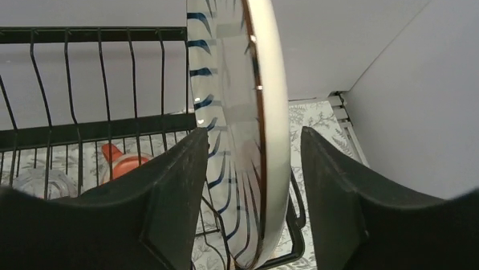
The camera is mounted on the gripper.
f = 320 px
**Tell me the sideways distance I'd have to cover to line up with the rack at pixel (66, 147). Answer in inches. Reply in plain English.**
Laterally, the rack at pixel (66, 147) lies away from the gripper tips by 10.0 in to the left.

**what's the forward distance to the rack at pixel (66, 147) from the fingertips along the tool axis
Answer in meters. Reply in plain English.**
Along where the gripper points, the separation between its tips and the rack at pixel (66, 147) is 0.132 m.

